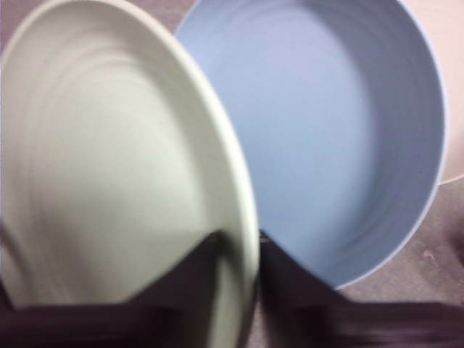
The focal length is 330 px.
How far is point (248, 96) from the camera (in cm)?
22.9
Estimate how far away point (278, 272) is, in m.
0.094
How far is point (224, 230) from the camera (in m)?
0.123
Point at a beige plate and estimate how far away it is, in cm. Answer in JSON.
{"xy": [125, 168], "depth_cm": 15.9}
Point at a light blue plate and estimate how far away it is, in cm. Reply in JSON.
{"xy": [328, 86], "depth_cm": 19.3}
